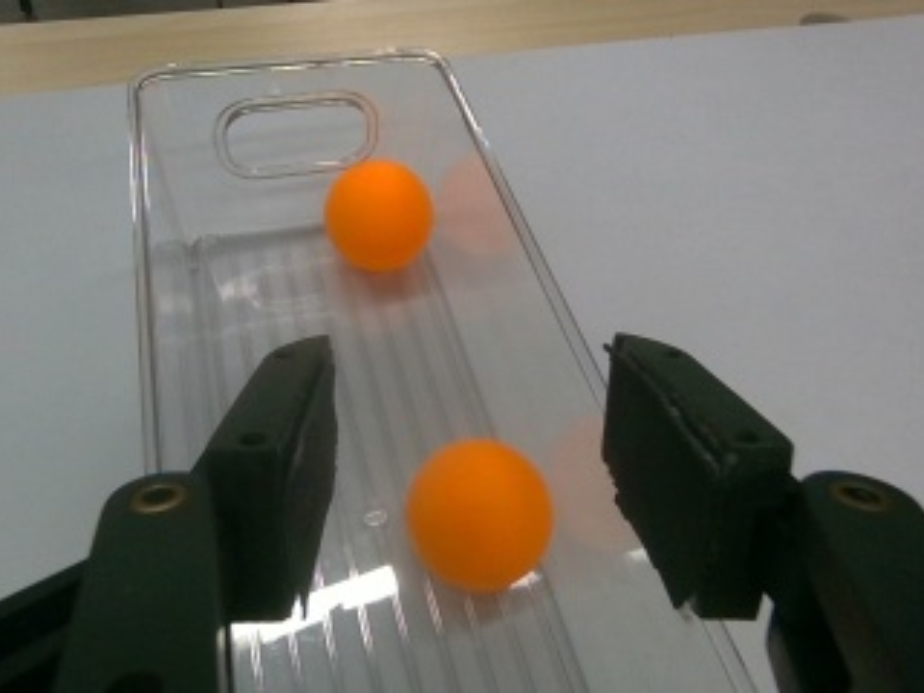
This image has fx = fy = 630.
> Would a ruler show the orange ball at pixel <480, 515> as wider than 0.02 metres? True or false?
True.
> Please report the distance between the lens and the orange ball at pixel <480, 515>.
Approximately 6.4 inches.
